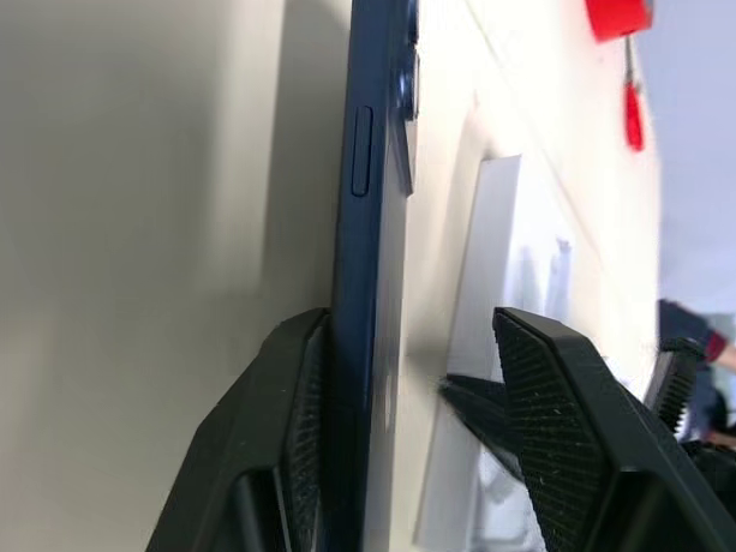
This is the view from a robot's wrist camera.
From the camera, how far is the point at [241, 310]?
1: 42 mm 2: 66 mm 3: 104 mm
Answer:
3
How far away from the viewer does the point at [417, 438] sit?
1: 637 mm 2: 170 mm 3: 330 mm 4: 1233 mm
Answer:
2
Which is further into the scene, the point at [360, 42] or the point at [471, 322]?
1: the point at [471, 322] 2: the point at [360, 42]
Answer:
1
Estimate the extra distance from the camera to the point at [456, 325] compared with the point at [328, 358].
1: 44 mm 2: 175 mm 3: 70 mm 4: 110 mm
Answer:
4
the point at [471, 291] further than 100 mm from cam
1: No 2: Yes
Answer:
2
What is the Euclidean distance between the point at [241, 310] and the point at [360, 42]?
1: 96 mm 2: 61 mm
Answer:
2
